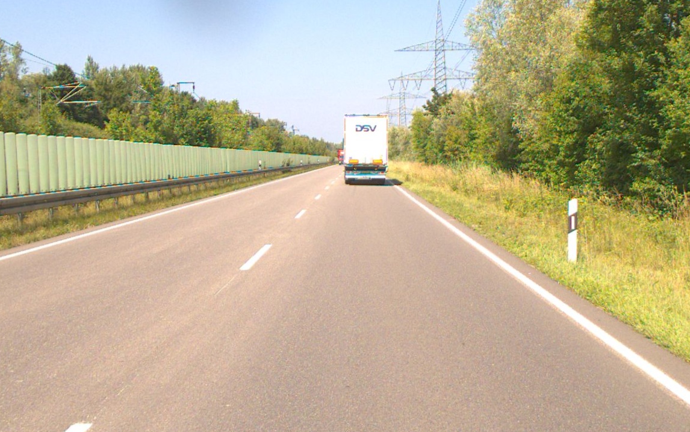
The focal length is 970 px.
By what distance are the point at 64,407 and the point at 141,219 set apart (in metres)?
19.0

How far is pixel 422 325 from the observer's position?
9289mm

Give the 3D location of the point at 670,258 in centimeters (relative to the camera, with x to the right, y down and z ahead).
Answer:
(500, 63, 1483)

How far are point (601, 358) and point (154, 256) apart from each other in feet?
31.2

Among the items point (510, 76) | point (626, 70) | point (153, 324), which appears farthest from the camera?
point (510, 76)

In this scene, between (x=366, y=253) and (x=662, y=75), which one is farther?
(x=662, y=75)

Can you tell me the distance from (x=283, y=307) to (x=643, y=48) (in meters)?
17.3

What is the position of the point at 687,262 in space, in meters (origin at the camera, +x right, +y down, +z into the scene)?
(4.83, 0.63, 13.59)

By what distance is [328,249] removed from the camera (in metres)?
16.7

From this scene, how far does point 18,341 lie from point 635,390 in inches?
197

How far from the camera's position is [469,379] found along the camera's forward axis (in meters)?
7.00

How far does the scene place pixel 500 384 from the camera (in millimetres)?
6817

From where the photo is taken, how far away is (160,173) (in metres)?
34.3

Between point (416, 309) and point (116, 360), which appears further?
point (416, 309)

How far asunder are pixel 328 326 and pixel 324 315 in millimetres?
550

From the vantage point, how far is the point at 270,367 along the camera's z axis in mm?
7369

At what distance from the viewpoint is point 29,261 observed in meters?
14.8

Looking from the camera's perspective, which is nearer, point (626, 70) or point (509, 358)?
point (509, 358)

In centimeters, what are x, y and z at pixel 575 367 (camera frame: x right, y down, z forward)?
(175, 109, 739)

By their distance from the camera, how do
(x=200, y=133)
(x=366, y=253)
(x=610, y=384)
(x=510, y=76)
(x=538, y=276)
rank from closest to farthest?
(x=610, y=384), (x=538, y=276), (x=366, y=253), (x=510, y=76), (x=200, y=133)

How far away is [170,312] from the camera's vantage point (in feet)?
32.3

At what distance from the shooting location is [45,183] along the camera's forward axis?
21.8 metres

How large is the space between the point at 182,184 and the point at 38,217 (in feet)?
49.4
